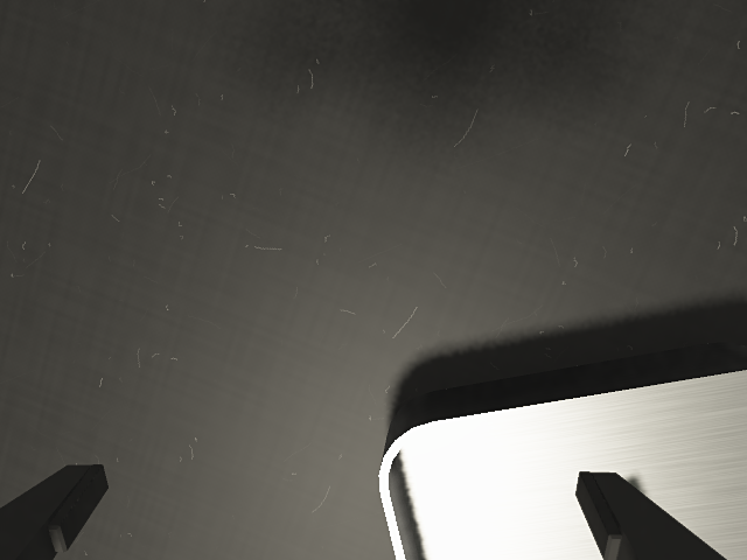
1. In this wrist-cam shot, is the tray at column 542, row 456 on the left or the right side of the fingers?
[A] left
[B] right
B
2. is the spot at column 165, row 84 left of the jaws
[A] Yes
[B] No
A
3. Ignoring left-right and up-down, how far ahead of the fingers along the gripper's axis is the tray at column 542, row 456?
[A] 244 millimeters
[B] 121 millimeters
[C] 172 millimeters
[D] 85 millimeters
B
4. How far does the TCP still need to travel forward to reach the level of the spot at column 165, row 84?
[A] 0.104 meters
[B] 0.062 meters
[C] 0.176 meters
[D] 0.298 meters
C
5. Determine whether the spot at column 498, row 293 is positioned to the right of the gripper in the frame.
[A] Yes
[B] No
A
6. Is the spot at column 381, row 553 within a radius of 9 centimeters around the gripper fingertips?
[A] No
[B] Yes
A
